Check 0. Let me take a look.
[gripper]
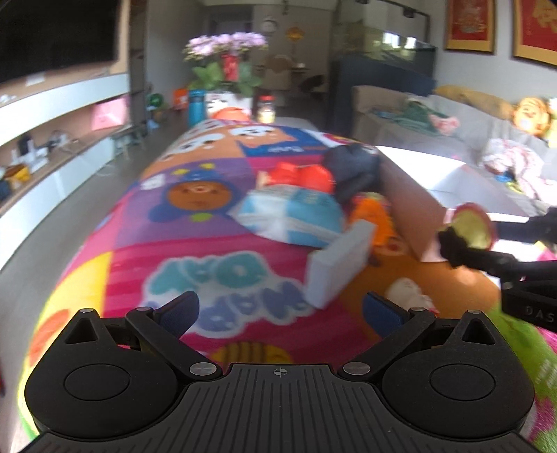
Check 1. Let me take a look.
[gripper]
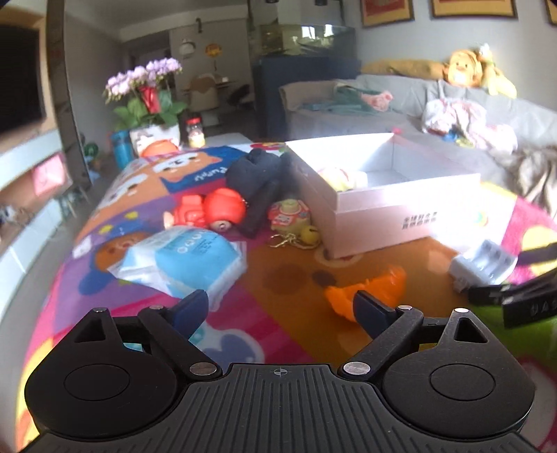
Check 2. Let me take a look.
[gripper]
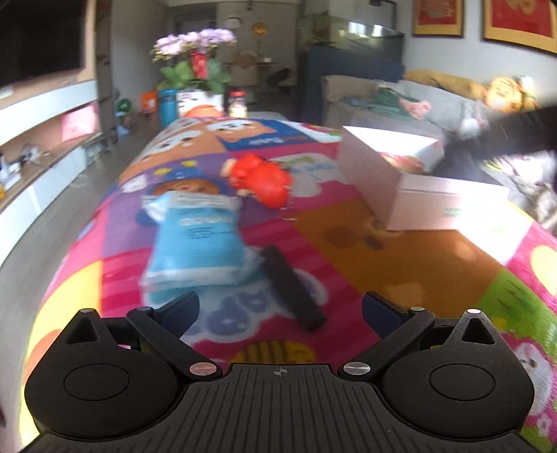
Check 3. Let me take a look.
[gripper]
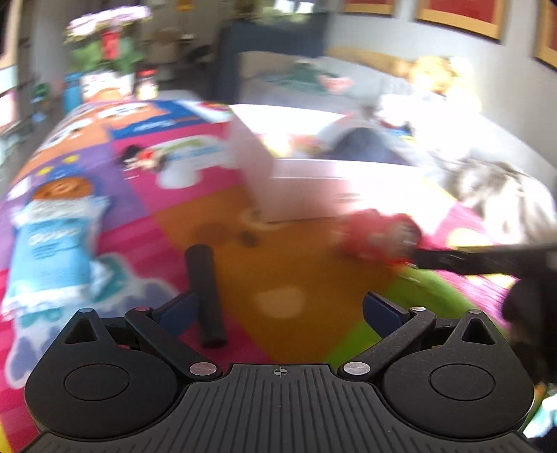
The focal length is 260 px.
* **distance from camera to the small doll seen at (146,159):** 27 cm
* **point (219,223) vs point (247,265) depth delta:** 3 cm
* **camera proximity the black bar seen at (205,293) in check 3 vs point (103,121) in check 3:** The black bar seen at (205,293) in check 3
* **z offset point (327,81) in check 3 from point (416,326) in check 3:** 138 cm
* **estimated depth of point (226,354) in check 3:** 14 cm
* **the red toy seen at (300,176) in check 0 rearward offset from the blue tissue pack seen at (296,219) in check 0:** 7 cm
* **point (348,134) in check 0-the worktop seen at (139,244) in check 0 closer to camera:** The worktop seen at (139,244) in check 0
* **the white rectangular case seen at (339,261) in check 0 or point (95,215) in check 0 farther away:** Point (95,215) in check 0
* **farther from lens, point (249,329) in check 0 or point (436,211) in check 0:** Point (436,211) in check 0
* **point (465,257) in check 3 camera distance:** 16 cm
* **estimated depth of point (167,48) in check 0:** 263 cm
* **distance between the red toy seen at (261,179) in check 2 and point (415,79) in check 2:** 209 cm
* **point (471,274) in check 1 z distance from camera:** 18 cm
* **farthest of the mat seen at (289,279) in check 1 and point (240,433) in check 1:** The mat seen at (289,279) in check 1
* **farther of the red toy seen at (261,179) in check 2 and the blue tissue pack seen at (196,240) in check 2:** The red toy
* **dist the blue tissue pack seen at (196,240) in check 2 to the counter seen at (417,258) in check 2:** 20 cm
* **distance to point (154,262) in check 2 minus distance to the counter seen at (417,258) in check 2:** -8 cm
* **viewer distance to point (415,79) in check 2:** 161 cm
